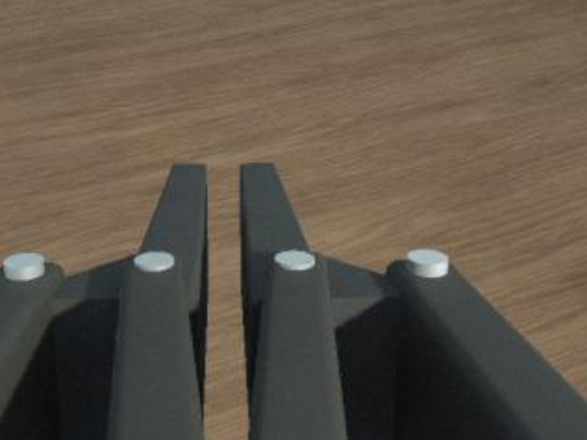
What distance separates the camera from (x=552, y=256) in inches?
20.51

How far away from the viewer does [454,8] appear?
2.233 feet

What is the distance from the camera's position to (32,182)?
47.5 cm

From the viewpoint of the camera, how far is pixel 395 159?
549mm

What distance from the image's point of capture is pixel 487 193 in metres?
0.55

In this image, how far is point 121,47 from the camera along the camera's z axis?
1.872 ft
